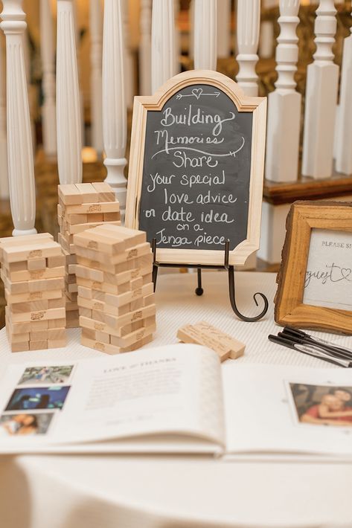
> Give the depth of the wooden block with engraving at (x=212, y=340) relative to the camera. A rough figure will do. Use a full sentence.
The photo places the wooden block with engraving at (x=212, y=340) at a depth of 4 feet.
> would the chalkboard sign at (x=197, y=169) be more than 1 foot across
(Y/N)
N
